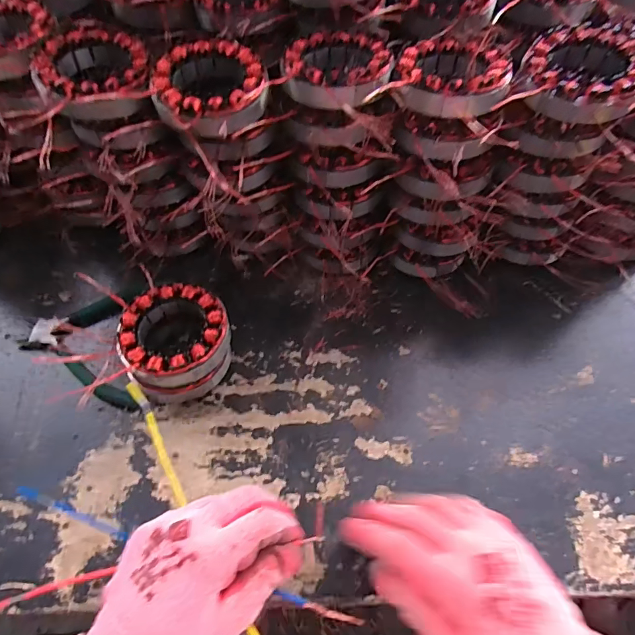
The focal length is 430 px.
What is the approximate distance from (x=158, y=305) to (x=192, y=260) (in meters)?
0.12

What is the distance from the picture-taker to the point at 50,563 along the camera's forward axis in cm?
30.6

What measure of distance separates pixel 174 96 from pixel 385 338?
0.27m

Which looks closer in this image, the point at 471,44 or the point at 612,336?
the point at 471,44

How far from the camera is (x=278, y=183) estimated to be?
15.76 inches

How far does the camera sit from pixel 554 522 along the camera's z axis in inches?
12.59

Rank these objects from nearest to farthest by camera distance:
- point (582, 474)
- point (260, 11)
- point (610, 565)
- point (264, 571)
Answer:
point (264, 571) < point (610, 565) < point (582, 474) < point (260, 11)

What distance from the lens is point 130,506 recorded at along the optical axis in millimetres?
328

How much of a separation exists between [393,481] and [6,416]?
1.068 feet

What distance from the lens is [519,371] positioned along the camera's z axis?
39.3 centimetres

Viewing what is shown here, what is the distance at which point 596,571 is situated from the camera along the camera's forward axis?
11.92 inches

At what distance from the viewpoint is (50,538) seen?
31.5 cm

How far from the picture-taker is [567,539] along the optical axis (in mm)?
314

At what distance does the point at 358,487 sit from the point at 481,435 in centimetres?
11.3

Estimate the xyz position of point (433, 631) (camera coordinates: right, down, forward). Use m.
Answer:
(0.063, 0.171, 0.236)

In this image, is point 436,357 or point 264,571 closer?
point 264,571

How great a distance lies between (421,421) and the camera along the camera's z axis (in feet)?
1.20

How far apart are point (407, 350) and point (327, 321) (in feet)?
0.27

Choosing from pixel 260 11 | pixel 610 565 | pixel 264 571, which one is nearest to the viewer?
pixel 264 571

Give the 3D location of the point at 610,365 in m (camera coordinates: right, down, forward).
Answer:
(0.263, 0.043, 0.390)

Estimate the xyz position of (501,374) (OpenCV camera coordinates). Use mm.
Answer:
(166, 52, 392)

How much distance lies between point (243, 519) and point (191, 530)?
0.03m
